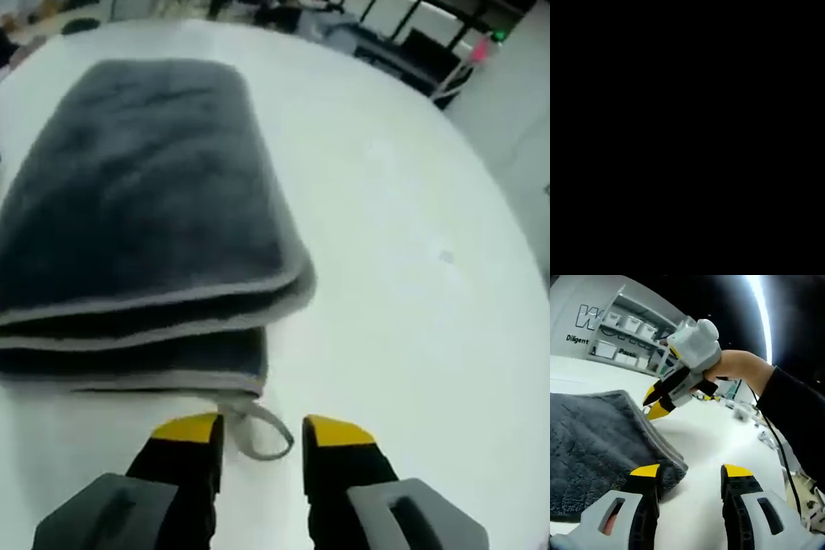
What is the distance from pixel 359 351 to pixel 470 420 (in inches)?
6.18

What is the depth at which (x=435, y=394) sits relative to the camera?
0.18m

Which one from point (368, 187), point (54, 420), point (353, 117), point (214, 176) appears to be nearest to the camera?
point (54, 420)

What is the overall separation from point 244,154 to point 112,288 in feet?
0.39

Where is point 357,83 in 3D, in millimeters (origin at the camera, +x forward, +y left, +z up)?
(442, -174, 396)

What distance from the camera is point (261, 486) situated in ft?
0.37

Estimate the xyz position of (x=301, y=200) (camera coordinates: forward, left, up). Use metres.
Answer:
(0.210, -0.022, 0.059)

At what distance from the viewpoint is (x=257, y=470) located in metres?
0.12

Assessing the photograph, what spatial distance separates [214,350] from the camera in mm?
120

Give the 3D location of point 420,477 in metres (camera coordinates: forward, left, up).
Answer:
(0.143, -0.117, -0.152)

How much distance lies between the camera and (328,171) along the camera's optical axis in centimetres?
24.2

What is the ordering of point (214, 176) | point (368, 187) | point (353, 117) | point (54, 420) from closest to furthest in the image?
1. point (54, 420)
2. point (214, 176)
3. point (368, 187)
4. point (353, 117)

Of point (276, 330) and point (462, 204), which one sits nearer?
point (276, 330)

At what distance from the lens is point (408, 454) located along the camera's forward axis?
148 millimetres

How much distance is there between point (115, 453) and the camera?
0.315ft

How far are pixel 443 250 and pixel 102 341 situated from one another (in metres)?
0.32

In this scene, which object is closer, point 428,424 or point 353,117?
point 428,424

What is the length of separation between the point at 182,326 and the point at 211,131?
0.14 meters

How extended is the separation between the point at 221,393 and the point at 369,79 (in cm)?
70.6

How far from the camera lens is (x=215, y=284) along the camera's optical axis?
111mm

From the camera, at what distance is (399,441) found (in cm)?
15.1

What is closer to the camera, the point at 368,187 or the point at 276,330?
the point at 276,330

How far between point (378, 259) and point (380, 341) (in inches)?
2.73
